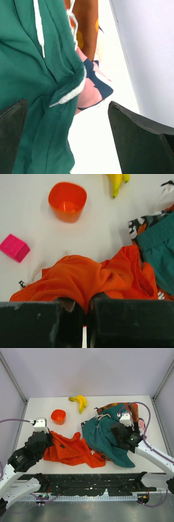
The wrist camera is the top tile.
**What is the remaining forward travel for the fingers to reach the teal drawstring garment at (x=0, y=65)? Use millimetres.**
27 millimetres

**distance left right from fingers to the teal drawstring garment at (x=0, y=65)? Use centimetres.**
left: 6.8 centimetres

